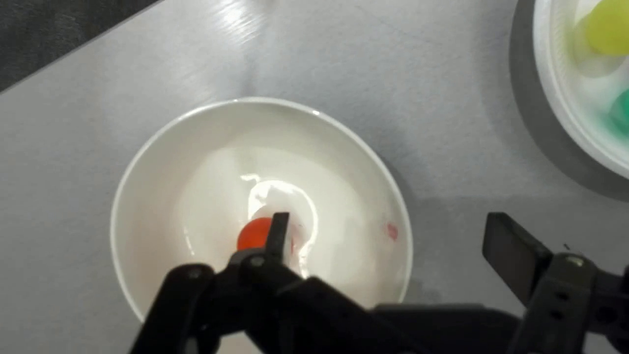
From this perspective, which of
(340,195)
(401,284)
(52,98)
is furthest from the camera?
(52,98)

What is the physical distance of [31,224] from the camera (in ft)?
0.991

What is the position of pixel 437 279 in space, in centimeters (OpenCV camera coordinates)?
(9.5, 7.9, 28.2)

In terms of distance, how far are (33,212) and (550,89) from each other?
1.306 ft

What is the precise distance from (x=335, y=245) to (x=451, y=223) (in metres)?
0.090

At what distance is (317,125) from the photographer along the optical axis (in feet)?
0.701

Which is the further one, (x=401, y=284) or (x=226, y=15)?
(x=226, y=15)

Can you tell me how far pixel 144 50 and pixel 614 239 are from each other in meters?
0.375

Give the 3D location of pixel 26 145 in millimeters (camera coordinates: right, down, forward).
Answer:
(-232, -26, 290)

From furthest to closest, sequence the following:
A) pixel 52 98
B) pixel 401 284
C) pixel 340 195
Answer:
pixel 52 98 → pixel 340 195 → pixel 401 284

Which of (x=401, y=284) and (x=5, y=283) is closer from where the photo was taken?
(x=401, y=284)

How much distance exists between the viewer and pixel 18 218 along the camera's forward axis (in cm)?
30.2

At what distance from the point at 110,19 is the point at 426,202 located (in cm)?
109.5

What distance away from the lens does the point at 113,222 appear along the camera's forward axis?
0.216m

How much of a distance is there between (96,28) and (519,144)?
1.152 meters

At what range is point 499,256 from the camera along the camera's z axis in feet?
0.481

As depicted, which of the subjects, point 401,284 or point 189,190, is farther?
point 189,190

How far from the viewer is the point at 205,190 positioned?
26.8 cm

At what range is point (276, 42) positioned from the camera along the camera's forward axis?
0.260 meters

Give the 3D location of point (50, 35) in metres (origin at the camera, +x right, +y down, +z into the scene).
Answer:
(-0.761, -0.409, 1.036)

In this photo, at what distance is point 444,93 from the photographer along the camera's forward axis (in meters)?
0.257

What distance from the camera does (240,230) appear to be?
0.276 metres

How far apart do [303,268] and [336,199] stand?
0.062 meters
